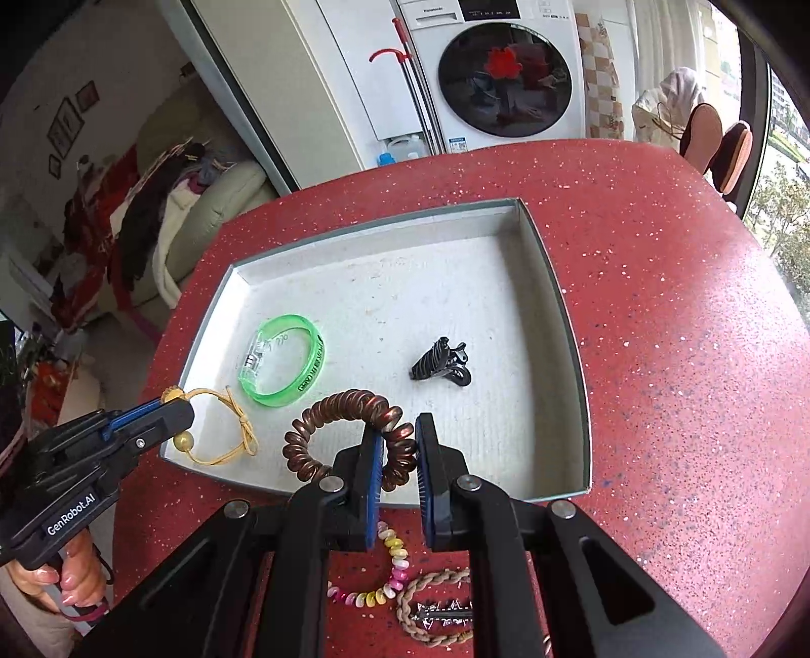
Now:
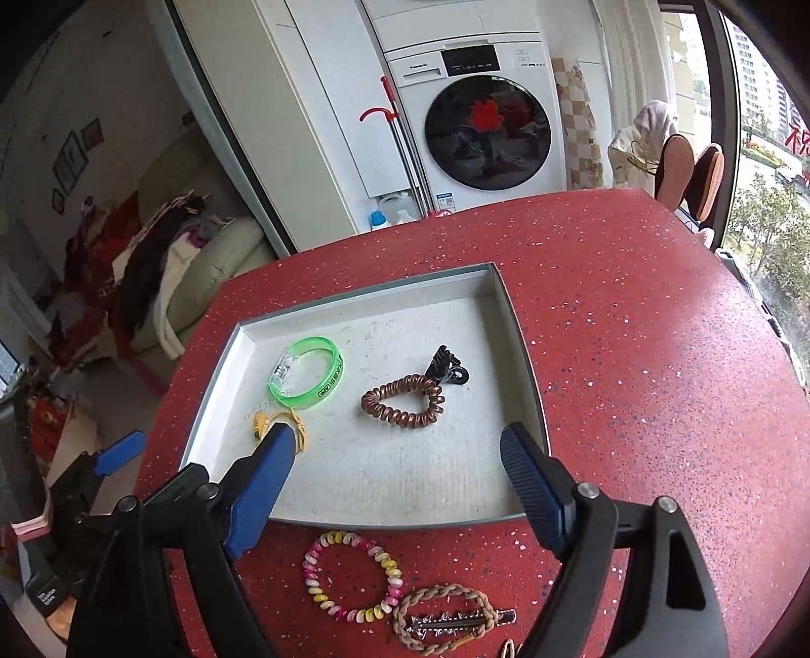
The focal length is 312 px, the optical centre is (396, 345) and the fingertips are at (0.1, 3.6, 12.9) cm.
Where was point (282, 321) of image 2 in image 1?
[279, 259]
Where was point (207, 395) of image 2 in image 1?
[196, 342]
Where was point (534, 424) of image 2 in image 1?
[569, 385]
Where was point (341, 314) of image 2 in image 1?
[346, 250]
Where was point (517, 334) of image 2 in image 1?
[549, 279]
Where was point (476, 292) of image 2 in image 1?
[499, 230]
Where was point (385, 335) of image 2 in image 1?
[395, 274]
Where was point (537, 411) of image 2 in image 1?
[574, 369]
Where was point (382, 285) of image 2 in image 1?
[393, 218]
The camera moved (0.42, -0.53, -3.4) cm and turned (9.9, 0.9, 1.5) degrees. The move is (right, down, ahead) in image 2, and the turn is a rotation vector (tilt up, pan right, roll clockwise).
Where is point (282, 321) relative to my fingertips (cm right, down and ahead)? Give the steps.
Match in image 1: (279, 259)
Lens distortion: small
Without the rotation = (279, 259) rotated by (-9.9, -0.9, -1.5) degrees = (276, 318)
Parallax in x = 276 − 282 = -6 px, too small to triangulate
Estimated depth ≈ 32.7 cm
Right of the camera ≈ -12.5 cm
Down from the camera ≈ -2.7 cm
Offset = (right, down, depth) − fingertips = (-12.5, -2.7, 32.7) − (0.1, 3.6, 12.9) = (-12.6, -6.3, 19.8) cm
Is that point where the fingertips would close? no
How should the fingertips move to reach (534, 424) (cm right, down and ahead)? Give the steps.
Match in image 1: (569, 385)
Lens distortion: too large to triangulate
Estimated depth ≈ 17.6 cm
Right of the camera ≈ 8.6 cm
Down from the camera ≈ 4.9 cm
Offset = (right, down, depth) − fingertips = (8.6, 4.9, 17.6) − (0.1, 3.6, 12.9) = (8.5, 1.3, 4.7) cm
Is that point where the fingertips would close? no
